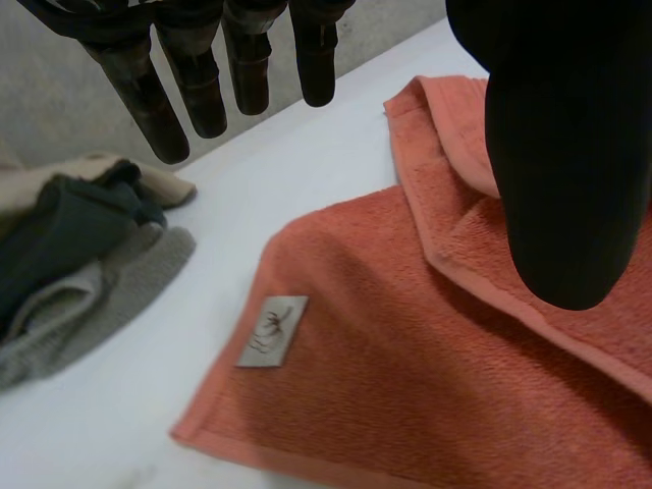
the surface at <250, 310> distance from lens (cm) = 27
the towel @ <408, 357> distance from lens (cm) = 19
the surface at <420, 433> distance from lens (cm) = 16
the surface at <439, 211> distance from lens (cm) = 26
the surface at <1, 290> distance from lens (cm) = 29
the surface at <405, 379> distance from lens (cm) = 18
the surface at <1, 290> to the towel @ <408, 357> straight line (cm) = 29
